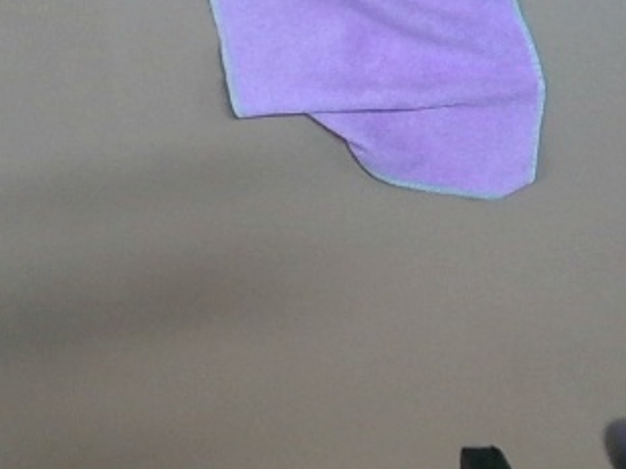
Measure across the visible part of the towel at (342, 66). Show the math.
Real size ~ 25.1 cm
Endpoints: (220, 50), (544, 95)
Size in the image = sqrt((544 - 220)**2 + (95 - 50)**2) = 327 px
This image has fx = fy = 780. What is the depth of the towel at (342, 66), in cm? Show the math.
Depth = focal length * real size / size in the image = 780 * 25.1 / 327 = 59.9 cm
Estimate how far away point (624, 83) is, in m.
0.599
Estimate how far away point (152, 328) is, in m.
0.633
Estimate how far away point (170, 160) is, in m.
0.612
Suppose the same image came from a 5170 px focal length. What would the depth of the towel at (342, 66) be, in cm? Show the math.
Depth = focal length * real size / size in the image = 5170 * 25.1 / 327 = 396.8 cm
